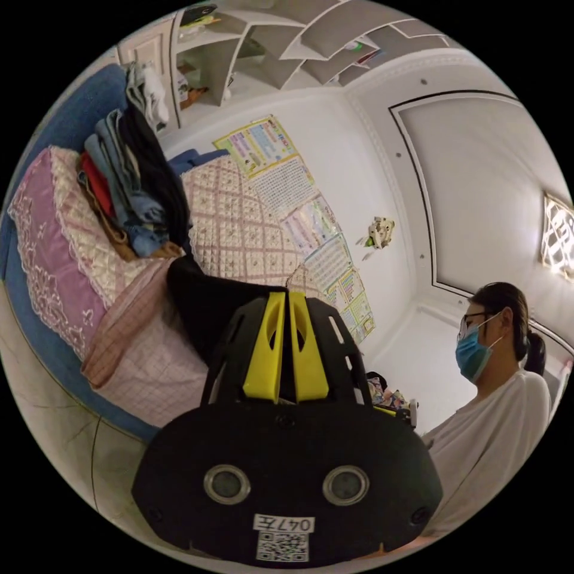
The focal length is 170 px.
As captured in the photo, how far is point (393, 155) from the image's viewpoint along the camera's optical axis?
7.275 feet

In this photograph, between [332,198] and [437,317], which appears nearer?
[332,198]

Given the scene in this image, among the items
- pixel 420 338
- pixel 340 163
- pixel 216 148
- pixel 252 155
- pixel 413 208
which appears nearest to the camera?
pixel 216 148

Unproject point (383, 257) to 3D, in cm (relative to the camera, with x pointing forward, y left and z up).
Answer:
(320.3, -201.3, 72.5)

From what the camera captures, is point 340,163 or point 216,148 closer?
point 216,148

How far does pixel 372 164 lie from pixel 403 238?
72.39 inches

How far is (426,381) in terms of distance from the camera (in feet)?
9.214

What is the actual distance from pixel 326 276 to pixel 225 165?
2.156 m

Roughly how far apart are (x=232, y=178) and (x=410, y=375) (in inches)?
198.35

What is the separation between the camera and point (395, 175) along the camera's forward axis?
2.549 m

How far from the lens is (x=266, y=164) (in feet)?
6.019

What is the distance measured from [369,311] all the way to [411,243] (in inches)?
81.37

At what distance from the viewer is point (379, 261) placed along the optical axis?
10.488 feet

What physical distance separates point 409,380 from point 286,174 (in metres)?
4.902

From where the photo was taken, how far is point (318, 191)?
2.212 meters

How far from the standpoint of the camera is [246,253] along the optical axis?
1410 millimetres

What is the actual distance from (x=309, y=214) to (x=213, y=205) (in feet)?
4.924

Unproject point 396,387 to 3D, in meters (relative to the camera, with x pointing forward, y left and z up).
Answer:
(3.184, -2.619, -2.324)

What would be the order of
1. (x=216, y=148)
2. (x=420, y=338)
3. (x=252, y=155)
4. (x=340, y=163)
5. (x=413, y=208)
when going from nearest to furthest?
1. (x=216, y=148)
2. (x=252, y=155)
3. (x=340, y=163)
4. (x=413, y=208)
5. (x=420, y=338)

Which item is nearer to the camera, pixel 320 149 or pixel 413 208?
pixel 320 149

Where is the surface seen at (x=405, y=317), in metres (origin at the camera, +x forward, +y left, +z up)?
(4.342, -3.539, -0.771)

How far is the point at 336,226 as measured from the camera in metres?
2.529

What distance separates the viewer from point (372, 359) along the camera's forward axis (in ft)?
13.354
